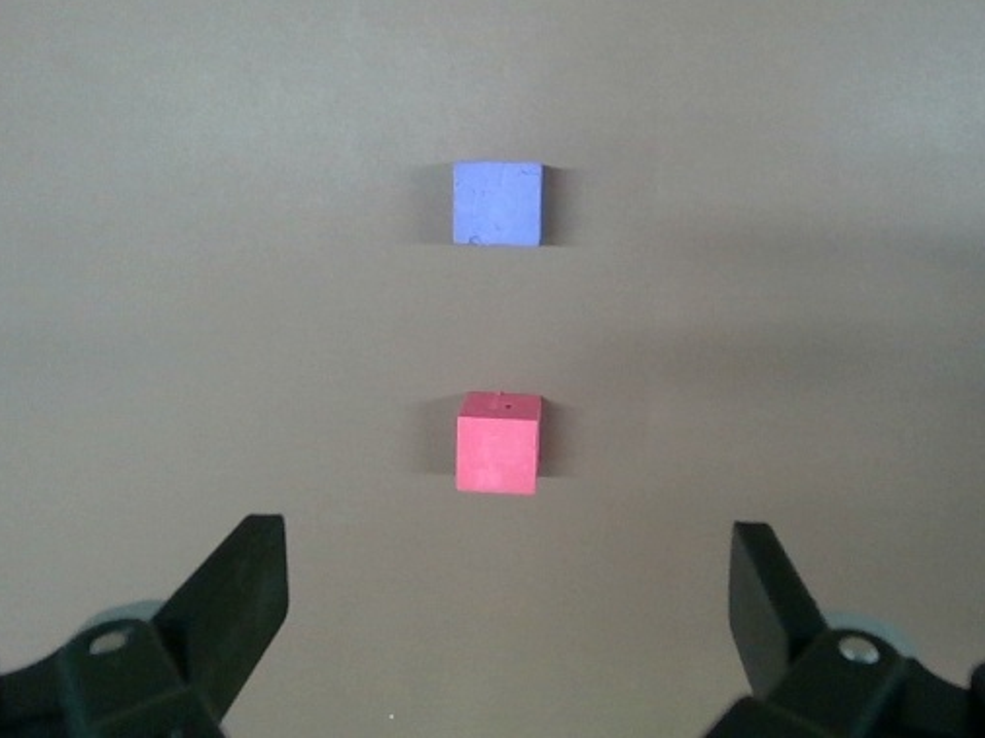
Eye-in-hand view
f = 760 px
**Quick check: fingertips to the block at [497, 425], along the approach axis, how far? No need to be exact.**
15 inches

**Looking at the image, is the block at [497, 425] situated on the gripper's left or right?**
Left

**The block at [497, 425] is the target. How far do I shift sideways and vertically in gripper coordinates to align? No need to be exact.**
1 inch to the left / 3 inches down

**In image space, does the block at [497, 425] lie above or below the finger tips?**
Above

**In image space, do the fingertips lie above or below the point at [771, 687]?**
Above

